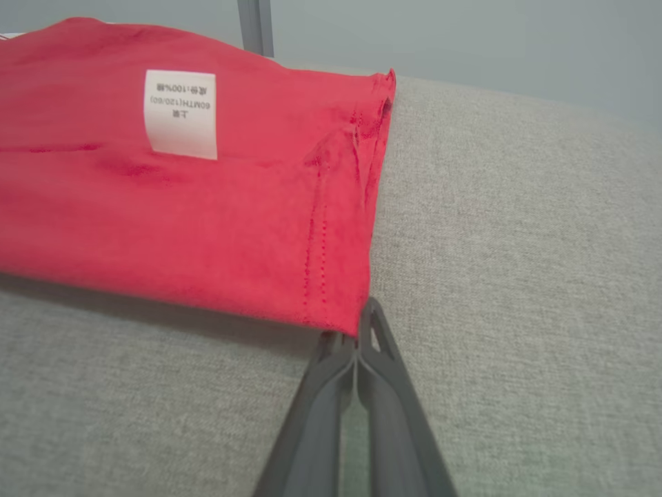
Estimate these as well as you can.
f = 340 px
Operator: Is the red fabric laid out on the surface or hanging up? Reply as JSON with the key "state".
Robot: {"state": "laid out on the surface"}
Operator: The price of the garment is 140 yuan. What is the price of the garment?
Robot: The garment costs 140 yuan.
Operator: How far does the camera sit from the white care label at <180, 114>? (in cm) Round it. Reply in plain English.
Robot: The white care label at <180, 114> sits about 13cm away.
Operator: Find the depth of point <358, 460>. (in cm) Round it. Reply in plain English.
Robot: Estimated at 9cm.
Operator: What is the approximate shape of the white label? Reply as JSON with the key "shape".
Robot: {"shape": "rectangular"}
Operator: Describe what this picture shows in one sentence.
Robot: A dark two-fingered gripper is at the edge of a red piece of fabric with a white label, lying on a grey textured surface.
